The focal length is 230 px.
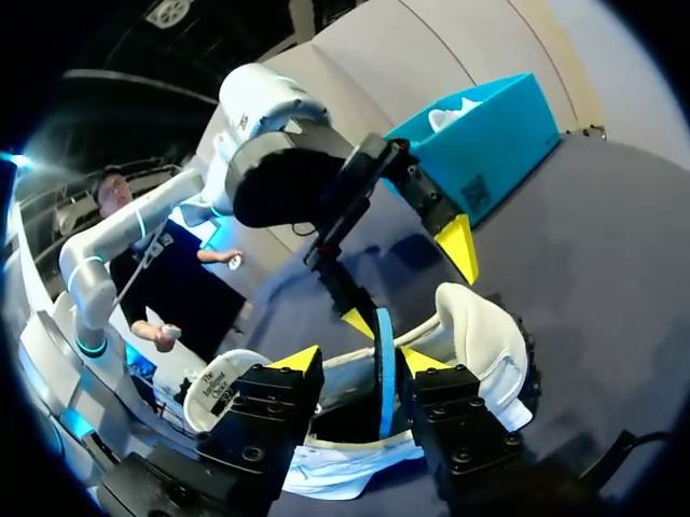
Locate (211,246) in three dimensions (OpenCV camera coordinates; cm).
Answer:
(-131.4, -16.8, 170.7)

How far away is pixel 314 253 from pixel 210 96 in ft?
19.50

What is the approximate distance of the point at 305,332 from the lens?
16.15 inches

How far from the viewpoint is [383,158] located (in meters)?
0.13

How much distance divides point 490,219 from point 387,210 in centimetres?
30.0

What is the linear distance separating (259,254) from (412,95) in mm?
1875

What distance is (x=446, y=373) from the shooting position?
8.3cm

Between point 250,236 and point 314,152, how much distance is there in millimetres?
1978

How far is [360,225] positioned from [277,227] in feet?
4.69

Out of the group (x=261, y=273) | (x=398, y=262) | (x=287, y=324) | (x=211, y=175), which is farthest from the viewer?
(x=261, y=273)

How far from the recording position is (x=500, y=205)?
0.923ft

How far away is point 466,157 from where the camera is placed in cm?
24.7

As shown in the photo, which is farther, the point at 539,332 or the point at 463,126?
the point at 463,126

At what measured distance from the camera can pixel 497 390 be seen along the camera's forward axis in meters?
0.09

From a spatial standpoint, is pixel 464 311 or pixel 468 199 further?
pixel 468 199

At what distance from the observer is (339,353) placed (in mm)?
307

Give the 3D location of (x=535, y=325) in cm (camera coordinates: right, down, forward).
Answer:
(15.5, 5.4, 15.1)

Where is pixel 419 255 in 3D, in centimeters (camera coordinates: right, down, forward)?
(9.2, -1.4, 34.0)

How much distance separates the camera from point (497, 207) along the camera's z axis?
0.28 m

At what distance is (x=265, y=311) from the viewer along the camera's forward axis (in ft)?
2.19

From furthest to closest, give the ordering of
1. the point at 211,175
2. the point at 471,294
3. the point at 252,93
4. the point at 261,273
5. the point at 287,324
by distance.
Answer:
the point at 261,273, the point at 287,324, the point at 211,175, the point at 252,93, the point at 471,294

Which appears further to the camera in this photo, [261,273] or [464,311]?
[261,273]

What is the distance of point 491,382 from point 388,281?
0.874 ft
